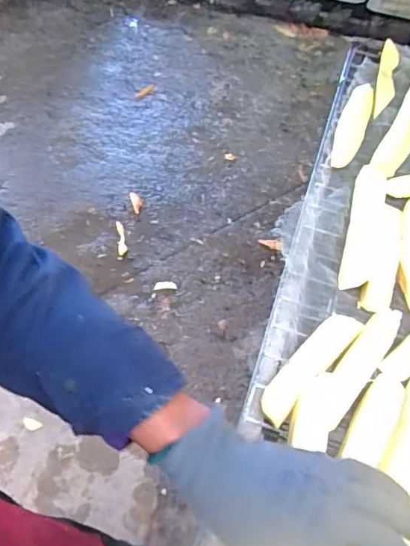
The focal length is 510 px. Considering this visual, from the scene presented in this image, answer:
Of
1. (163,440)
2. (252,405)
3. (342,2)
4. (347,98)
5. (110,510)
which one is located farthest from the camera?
(342,2)

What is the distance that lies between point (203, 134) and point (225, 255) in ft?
1.890

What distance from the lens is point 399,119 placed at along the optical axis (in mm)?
687

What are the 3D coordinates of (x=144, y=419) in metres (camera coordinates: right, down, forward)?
(-0.041, 0.100, 0.344)

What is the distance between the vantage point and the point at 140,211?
1755 millimetres

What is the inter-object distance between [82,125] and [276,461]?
1.872 metres

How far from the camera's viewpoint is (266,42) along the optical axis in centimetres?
227.1

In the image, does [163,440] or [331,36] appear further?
[331,36]

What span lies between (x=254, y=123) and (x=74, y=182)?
70.7 centimetres

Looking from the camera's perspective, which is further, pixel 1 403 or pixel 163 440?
pixel 1 403

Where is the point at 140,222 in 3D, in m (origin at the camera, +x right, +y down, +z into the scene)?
(-0.217, -0.167, 1.731)

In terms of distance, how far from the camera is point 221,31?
91.41 inches

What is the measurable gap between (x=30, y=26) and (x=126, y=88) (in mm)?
659

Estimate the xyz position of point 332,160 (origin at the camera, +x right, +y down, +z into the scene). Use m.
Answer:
(0.158, -0.139, 0.651)

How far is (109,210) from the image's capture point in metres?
1.755

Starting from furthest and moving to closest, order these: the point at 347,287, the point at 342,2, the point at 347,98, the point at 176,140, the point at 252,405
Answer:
1. the point at 342,2
2. the point at 176,140
3. the point at 347,98
4. the point at 347,287
5. the point at 252,405

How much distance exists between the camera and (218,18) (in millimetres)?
2391

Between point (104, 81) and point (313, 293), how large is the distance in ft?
6.075

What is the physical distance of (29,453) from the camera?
1.282 meters

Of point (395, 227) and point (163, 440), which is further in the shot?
point (395, 227)

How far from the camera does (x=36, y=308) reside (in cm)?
34.6

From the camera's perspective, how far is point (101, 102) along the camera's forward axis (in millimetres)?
2083

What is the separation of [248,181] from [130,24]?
1.060 m
